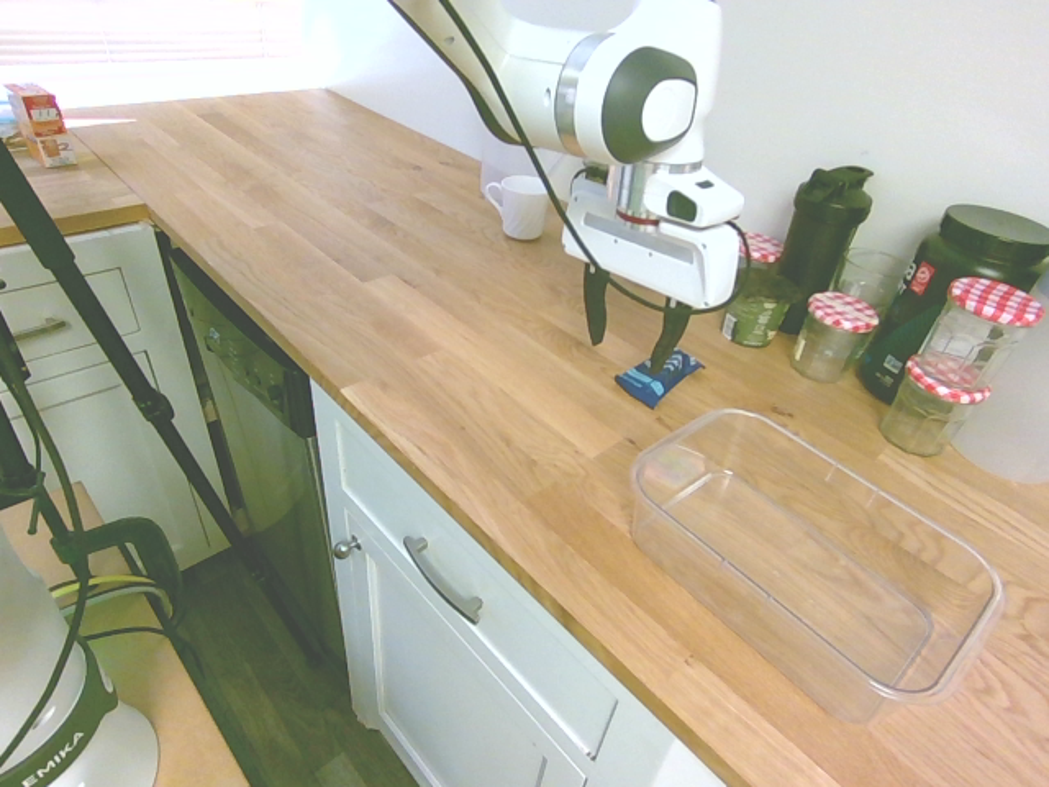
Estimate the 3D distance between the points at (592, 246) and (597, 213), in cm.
3.5
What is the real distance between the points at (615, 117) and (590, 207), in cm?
18.9
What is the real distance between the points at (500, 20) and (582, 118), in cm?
10.5
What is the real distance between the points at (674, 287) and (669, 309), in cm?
2.8
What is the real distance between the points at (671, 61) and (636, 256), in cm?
19.4
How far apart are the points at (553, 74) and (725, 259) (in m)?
0.221
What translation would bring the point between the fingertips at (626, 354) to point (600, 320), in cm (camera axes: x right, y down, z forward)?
-2.9, -4.0, 0.7
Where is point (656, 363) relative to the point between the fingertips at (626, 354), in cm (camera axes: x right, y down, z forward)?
2.4, 1.1, -4.5
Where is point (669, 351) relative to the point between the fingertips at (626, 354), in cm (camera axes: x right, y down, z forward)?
3.8, -0.1, -4.4
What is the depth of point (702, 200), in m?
0.561
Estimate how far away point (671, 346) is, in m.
0.671
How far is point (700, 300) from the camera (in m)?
0.599
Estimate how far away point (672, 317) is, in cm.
63.9
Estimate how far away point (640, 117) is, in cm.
47.9
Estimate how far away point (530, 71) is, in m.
0.513
